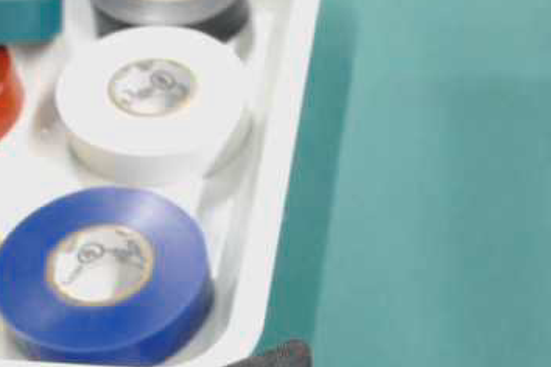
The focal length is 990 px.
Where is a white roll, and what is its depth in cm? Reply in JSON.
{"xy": [153, 98], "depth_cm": 40.7}
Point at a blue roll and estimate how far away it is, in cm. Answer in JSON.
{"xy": [101, 277], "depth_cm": 35.3}
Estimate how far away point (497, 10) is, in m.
0.483
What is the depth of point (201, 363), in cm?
31.0
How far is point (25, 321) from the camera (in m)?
0.337
